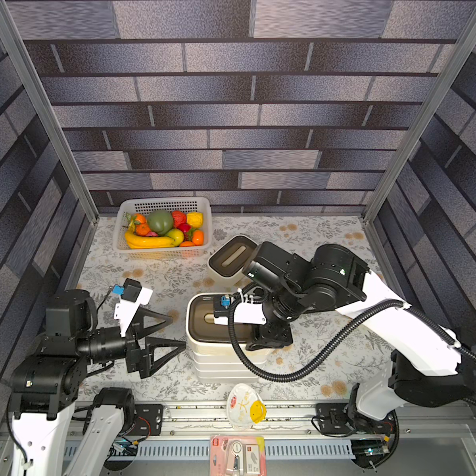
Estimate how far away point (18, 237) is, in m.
0.80
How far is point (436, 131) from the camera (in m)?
0.89
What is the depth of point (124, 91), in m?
0.88
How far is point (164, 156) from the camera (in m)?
1.07
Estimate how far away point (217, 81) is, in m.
0.87
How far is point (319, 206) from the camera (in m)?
1.25
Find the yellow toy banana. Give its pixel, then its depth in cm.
(134, 241), 101.4 cm
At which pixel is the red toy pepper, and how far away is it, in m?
(179, 217), 1.134 m
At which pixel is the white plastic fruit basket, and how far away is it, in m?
(201, 204), 1.154 m
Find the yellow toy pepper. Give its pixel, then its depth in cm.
(194, 219), 113.7 cm
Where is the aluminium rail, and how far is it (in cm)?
(193, 425), 75.2 cm
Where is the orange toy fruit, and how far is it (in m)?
(198, 237), 1.089 m
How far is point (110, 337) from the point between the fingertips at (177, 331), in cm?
12.6
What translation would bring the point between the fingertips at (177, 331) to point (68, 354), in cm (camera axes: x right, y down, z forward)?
-15.3, -0.1, -11.5
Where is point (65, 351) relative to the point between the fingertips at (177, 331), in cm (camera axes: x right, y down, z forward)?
-15.7, -0.6, -11.6
